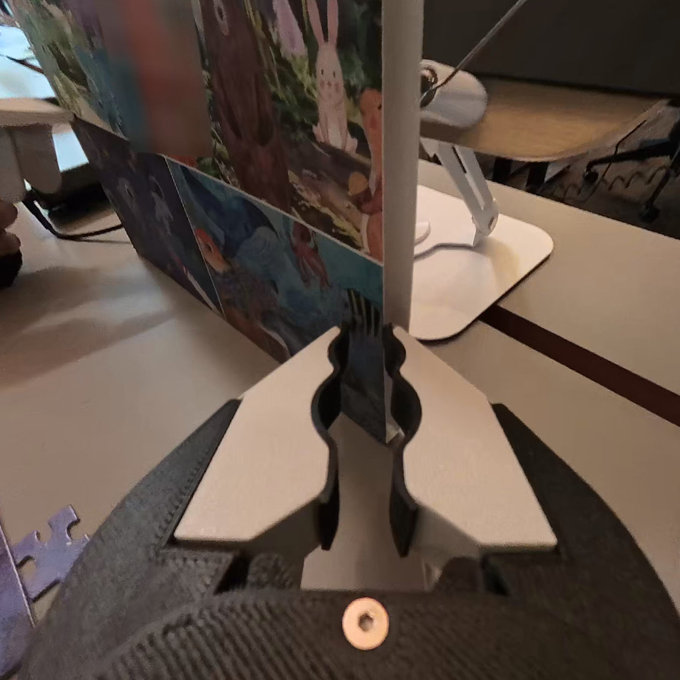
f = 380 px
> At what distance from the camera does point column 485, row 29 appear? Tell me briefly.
Looks like 12.9 centimeters.
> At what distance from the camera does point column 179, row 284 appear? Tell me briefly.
Looks like 30.3 centimeters.
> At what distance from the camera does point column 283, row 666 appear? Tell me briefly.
Looks like 4.4 centimeters.
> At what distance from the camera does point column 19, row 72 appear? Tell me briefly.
Looks like 86.1 centimeters.
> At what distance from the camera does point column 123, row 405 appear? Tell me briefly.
Looks like 23.3 centimeters.
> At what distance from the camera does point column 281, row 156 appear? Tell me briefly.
Looks like 13.0 centimeters.
